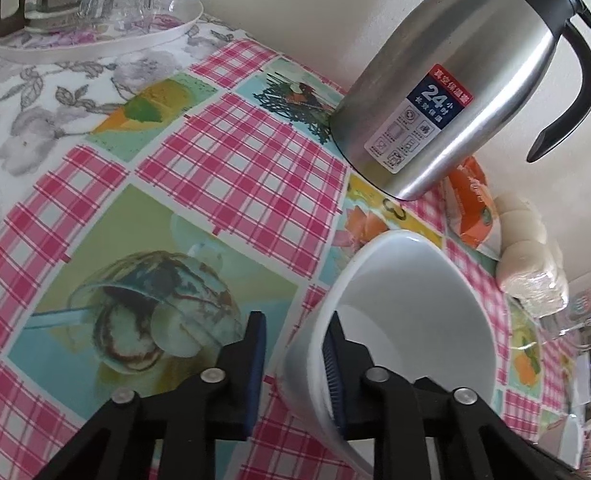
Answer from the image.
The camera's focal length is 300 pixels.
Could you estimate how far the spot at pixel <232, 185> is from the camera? 17.7 cm.
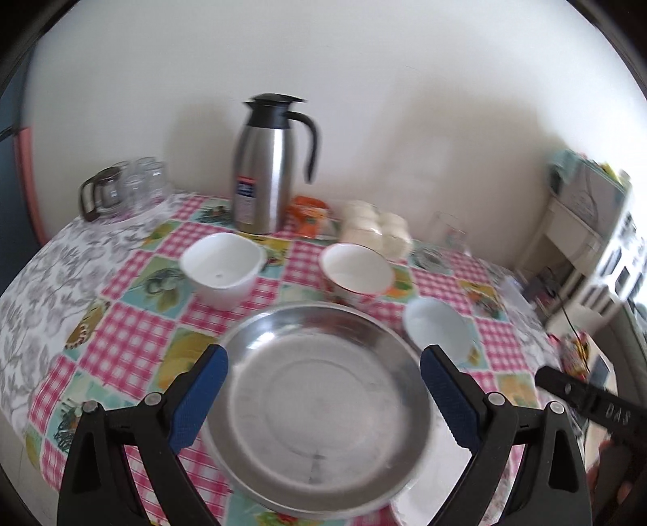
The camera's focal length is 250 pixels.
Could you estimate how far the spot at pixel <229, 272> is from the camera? 38.5 cm.
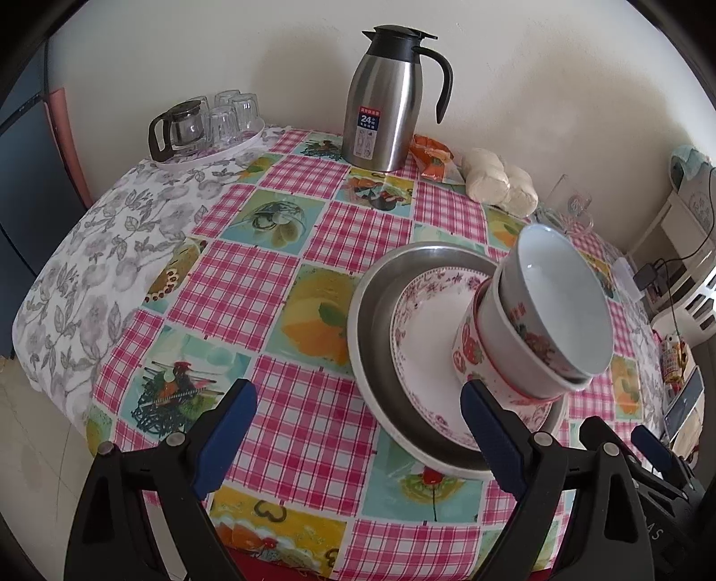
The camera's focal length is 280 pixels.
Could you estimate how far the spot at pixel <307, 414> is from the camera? 22.6 cm.
